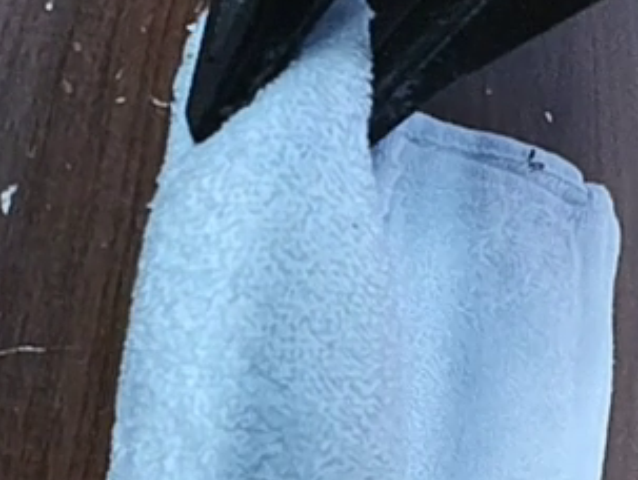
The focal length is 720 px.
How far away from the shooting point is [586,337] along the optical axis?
0.672 feet

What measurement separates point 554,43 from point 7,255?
0.19 meters

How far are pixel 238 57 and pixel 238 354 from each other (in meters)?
0.05

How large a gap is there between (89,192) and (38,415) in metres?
0.05

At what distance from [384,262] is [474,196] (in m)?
0.08

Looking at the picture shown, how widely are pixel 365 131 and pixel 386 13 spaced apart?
1.02 inches

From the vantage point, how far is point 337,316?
0.11 meters

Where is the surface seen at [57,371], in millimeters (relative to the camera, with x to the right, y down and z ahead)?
(-54, 28, 141)

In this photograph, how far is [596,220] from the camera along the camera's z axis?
214mm

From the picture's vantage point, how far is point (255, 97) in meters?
0.12

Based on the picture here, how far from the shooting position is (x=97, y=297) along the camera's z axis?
148 millimetres

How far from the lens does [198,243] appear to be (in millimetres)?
117

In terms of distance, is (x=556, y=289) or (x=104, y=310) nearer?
(x=104, y=310)

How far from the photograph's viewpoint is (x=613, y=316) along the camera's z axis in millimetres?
224

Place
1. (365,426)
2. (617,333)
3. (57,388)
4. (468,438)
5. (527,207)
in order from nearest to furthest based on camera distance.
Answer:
(365,426)
(57,388)
(468,438)
(527,207)
(617,333)

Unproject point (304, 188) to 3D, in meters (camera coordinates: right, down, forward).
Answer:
(-0.002, -0.008, 0.116)

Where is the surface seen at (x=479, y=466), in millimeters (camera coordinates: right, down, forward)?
(43, 58, 177)

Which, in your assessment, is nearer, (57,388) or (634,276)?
(57,388)

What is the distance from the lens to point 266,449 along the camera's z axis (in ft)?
0.34

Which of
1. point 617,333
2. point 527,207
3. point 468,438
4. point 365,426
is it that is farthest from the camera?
point 617,333

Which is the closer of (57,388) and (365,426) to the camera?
(365,426)

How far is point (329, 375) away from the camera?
0.359ft

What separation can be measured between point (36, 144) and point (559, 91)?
0.17m
